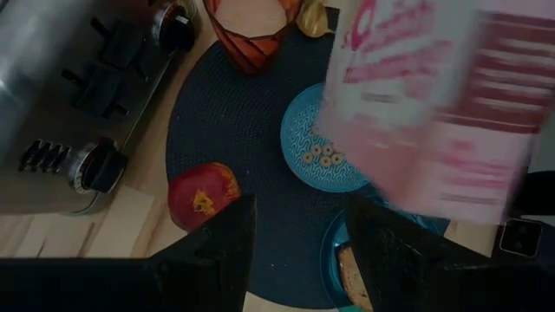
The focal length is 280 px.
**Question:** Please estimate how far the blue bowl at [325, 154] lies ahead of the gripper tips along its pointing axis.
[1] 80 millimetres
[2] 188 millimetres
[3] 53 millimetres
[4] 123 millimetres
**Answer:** 2

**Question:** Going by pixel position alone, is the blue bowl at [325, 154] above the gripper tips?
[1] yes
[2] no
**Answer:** 1

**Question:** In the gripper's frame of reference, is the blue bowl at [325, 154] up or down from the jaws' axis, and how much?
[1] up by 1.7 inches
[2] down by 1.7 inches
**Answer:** 2

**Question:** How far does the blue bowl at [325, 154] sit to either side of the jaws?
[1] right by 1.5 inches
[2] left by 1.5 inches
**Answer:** 1

